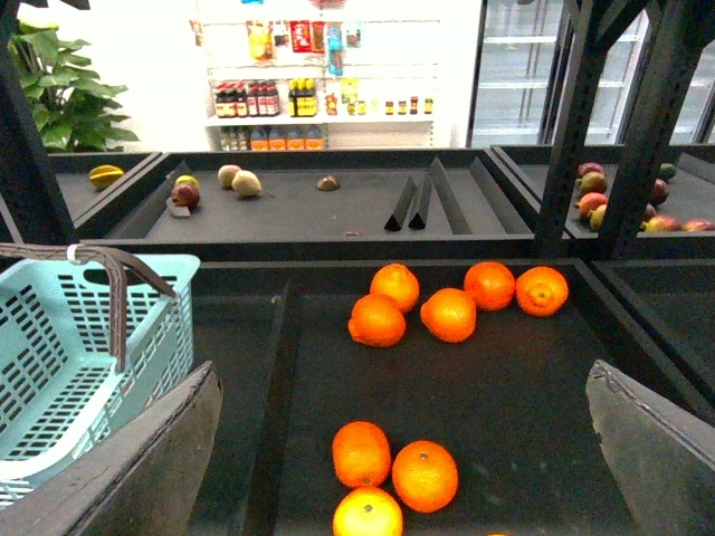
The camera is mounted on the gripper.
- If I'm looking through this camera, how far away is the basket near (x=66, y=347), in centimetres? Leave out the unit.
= 73.7
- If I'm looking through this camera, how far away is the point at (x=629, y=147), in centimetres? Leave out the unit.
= 78.5
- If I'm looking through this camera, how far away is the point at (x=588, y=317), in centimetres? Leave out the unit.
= 81.0
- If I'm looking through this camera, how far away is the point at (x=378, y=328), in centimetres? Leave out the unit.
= 74.3
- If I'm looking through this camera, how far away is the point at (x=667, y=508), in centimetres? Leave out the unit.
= 7.7
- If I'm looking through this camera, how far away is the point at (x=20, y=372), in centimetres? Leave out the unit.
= 65.6
